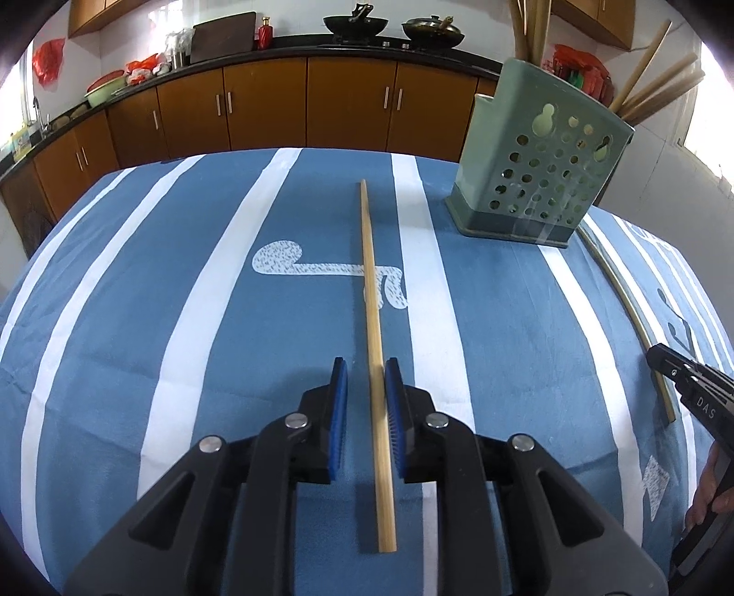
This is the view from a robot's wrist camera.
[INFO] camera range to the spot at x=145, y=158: 105 centimeters
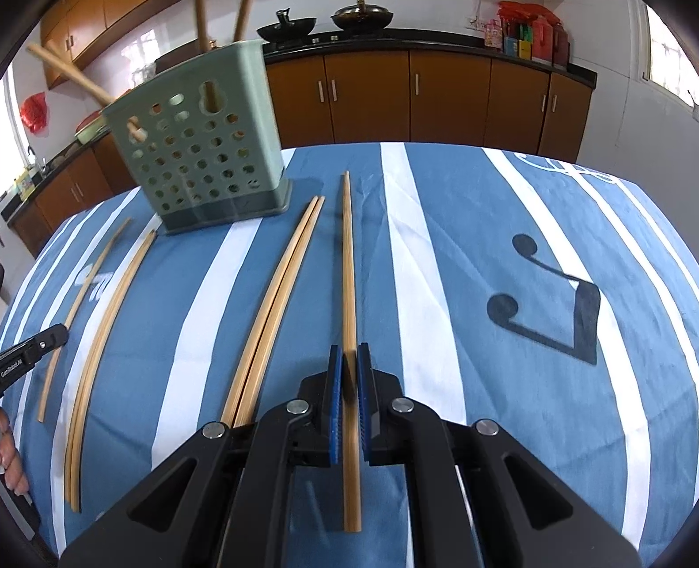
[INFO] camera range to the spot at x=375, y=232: 19 centimeters
